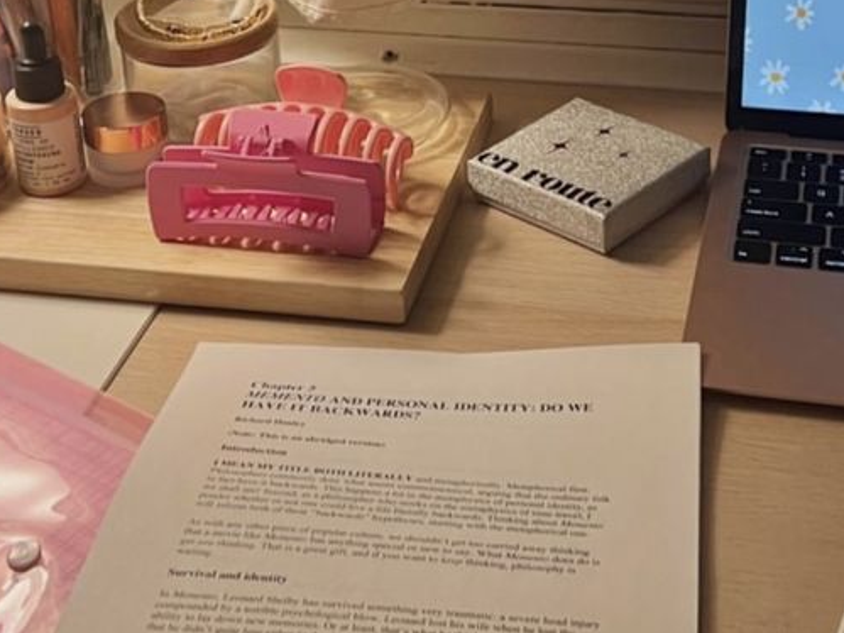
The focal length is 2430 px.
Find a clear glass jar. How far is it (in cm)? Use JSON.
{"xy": [200, 46], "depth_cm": 107.2}
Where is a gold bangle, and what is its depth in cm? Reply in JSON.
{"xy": [195, 31], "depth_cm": 109.7}
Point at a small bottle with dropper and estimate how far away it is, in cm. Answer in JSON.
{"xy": [44, 119], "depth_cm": 104.4}
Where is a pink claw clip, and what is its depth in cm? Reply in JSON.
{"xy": [266, 200], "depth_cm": 100.7}
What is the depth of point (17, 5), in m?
1.062
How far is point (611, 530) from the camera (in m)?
0.869
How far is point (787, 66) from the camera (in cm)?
105.3
